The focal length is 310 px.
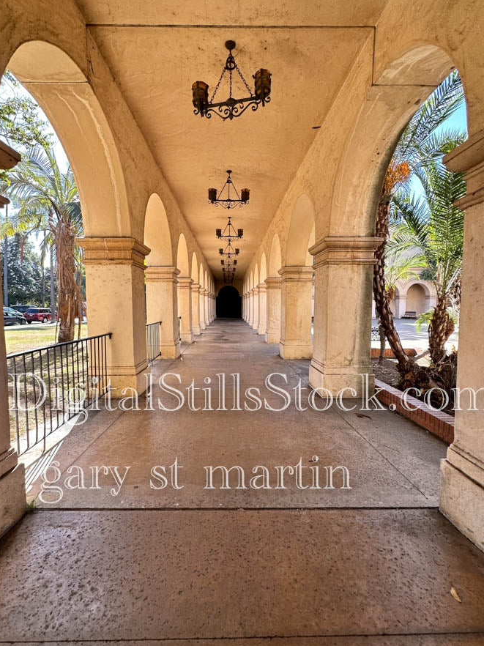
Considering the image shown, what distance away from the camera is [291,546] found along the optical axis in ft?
6.53

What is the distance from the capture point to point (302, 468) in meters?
2.95

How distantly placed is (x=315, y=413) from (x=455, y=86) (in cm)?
582

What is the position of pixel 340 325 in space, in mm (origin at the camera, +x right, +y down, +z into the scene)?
(1578, 45, 5102)

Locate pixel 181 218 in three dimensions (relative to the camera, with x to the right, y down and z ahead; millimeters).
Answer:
(-1920, -3263, 9784)

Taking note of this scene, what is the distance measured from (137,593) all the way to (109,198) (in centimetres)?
468

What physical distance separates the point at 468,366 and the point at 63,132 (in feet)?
16.9

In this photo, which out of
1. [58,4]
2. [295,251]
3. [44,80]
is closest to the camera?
[58,4]

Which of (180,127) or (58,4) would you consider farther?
(180,127)

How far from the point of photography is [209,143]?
565cm

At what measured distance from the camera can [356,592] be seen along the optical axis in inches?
66.7

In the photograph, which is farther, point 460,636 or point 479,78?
point 479,78

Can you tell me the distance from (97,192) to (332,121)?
3669 mm

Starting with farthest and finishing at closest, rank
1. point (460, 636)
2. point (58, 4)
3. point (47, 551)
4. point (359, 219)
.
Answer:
point (359, 219) > point (58, 4) > point (47, 551) > point (460, 636)

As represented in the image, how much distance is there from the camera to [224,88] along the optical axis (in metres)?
4.36

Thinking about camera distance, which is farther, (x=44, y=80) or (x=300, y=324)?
(x=300, y=324)

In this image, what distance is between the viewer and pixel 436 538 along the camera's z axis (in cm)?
211

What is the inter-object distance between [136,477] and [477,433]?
2.64m

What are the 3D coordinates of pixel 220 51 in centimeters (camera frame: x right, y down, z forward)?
(-25, -317, 367)

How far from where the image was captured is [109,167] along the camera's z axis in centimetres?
443

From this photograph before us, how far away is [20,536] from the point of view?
2.02 meters

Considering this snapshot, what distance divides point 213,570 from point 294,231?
7.25m

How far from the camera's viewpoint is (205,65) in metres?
3.86
